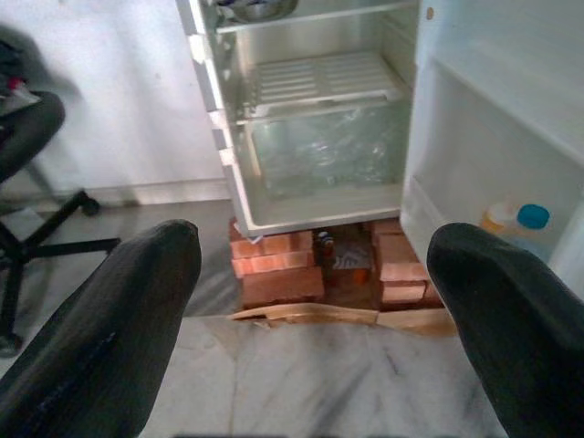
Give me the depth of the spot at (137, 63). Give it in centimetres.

about 100.8 cm

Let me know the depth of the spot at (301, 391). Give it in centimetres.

about 80.0 cm

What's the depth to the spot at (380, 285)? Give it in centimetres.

about 85.9 cm

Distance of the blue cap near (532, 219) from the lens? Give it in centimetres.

about 37.9 cm

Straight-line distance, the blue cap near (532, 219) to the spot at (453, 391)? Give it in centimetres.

about 53.6 cm

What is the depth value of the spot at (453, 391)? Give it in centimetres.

about 76.9 cm

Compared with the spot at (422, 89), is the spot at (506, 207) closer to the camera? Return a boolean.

true

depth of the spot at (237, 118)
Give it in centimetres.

about 75.2 cm

